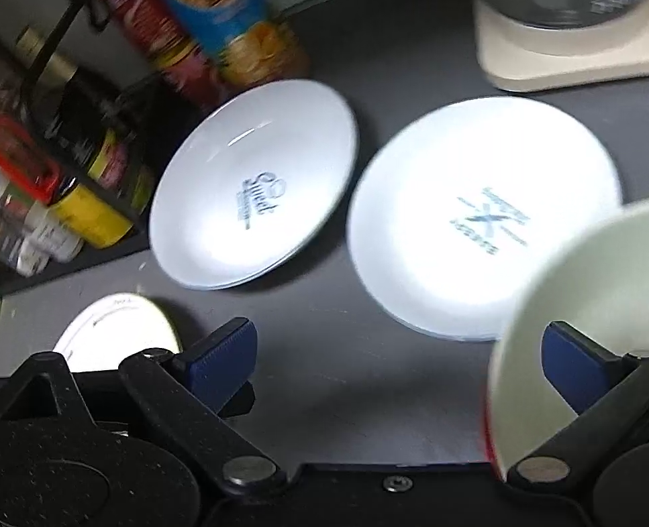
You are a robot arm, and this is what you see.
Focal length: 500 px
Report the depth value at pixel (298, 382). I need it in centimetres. ~33.1 centimetres
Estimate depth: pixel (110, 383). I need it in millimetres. ~86 millimetres
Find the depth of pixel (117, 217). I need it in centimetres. ~43.0 centimetres
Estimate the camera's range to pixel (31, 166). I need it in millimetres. ~380 millimetres
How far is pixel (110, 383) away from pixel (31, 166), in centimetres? ~38.1 centimetres
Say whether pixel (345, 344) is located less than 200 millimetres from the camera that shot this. No
